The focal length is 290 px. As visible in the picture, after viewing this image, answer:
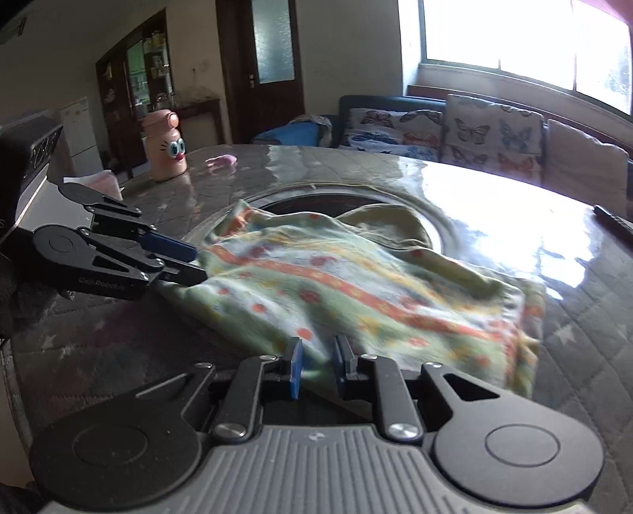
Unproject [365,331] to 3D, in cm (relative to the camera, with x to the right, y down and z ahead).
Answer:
(2.9, 3.4, 17.0)

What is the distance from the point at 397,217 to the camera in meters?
0.289

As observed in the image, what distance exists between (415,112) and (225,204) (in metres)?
1.591

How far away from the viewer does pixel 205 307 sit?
0.200 meters

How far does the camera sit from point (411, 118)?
152.7cm

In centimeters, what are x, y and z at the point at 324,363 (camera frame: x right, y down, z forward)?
(0.4, 4.7, 14.9)

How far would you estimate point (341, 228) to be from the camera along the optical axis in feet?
0.894

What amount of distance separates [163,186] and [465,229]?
536 millimetres

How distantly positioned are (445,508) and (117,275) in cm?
18.7

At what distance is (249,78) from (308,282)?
2980mm

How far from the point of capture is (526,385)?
0.133 m

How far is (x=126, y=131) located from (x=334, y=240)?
4.988 metres

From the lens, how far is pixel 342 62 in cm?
170.2

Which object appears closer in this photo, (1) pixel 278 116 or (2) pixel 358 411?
(2) pixel 358 411

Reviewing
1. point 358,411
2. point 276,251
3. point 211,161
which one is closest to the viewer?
point 358,411

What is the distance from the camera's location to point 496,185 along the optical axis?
0.419 m

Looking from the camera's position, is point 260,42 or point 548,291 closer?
point 548,291

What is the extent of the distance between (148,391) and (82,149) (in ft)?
16.382

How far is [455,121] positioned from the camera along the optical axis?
1398 mm

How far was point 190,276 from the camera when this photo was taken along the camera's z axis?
22.2 cm

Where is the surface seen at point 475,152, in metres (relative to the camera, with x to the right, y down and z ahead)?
(0.894, -0.685, 1.377)

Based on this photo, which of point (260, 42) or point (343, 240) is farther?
point (260, 42)

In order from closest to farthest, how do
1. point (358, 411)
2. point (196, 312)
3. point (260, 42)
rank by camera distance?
point (358, 411) < point (196, 312) < point (260, 42)
